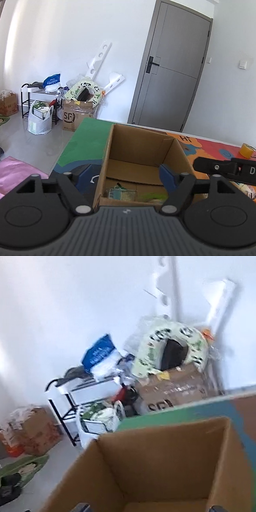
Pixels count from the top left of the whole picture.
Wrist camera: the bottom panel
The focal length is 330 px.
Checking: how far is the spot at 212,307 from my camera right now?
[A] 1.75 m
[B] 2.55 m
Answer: A
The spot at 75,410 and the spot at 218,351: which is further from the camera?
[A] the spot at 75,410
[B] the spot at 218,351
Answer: A
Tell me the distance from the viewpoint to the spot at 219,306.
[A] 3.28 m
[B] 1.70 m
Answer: B
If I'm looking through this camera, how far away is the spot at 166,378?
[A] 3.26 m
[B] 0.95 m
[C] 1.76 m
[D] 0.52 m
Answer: C
